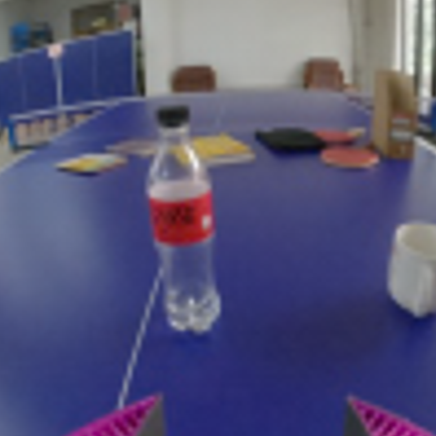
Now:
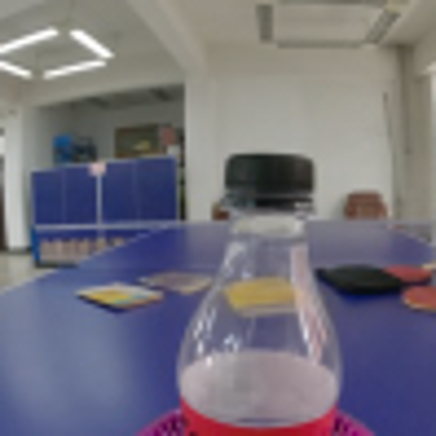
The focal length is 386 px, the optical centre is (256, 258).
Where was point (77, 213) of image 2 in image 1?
[37, 98]
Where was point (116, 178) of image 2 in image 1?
[75, 58]
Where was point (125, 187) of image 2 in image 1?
[85, 65]
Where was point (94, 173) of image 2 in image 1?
[52, 56]
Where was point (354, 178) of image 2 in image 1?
[312, 46]
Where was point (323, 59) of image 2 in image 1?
out of view
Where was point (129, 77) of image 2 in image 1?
out of view
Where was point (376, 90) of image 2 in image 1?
out of view
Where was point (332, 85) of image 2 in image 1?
out of view
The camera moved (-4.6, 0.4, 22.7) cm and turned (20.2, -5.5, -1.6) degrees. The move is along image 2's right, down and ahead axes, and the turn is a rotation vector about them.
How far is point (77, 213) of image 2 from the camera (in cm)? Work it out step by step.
In image 1: (37, 98)
Lens distortion: too large to triangulate
Estimated depth: about 651.8 cm
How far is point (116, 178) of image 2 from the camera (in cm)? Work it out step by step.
In image 1: (75, 58)
Lens distortion: too large to triangulate
Estimated depth: about 635.6 cm
